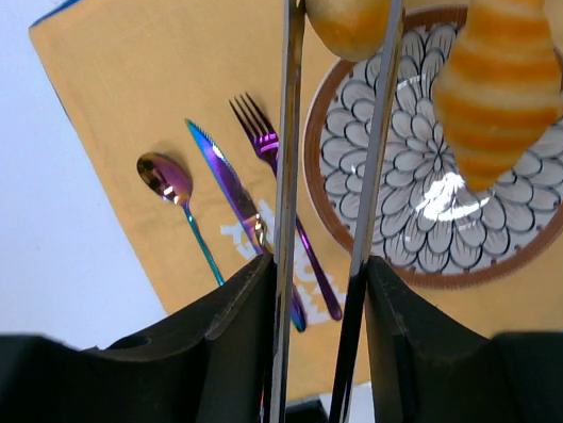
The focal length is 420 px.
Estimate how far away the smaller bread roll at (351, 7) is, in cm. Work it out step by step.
Real size: about 3.9 cm
Opposite edges: (307, 7), (388, 7)
Size in the image = 388 - 307 = 81 px
Distance = focal length * real size / size in the image = 420 * 3.9 / 81 = 20.2 cm
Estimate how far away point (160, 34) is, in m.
0.346
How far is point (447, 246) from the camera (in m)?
0.336
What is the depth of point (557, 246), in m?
0.334
